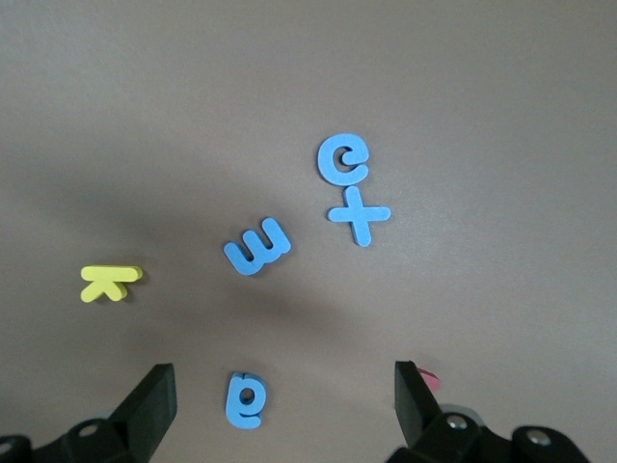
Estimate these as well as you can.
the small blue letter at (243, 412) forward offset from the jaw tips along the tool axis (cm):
6.3
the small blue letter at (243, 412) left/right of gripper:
left
